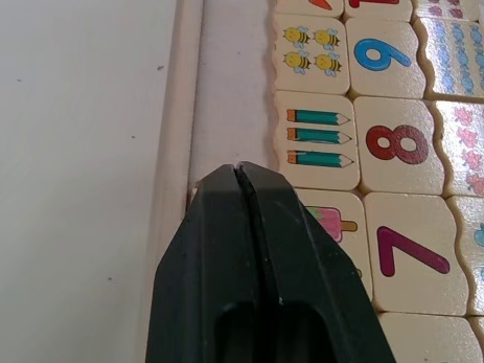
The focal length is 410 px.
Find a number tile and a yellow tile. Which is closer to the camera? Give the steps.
Number tile: at (436, 349), depth ~ 11.2 cm
Yellow tile: at (385, 69), depth ~ 15.2 cm
Compare the depths: 11.2 < 15.2
Closer to the camera: number tile
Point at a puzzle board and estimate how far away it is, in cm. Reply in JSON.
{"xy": [225, 38], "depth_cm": 15.9}
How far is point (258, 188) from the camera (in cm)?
8.1
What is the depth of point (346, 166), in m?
0.14
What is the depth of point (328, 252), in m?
0.07
